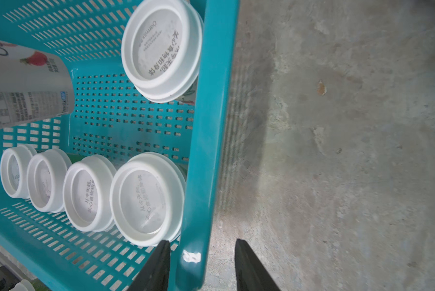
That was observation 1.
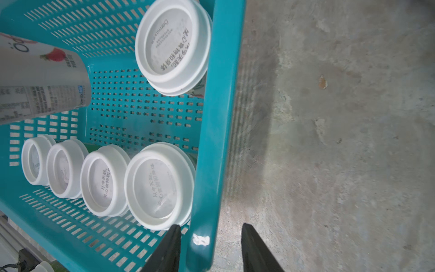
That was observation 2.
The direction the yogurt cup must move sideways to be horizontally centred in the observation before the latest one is right.
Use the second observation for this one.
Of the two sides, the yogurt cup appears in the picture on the left.
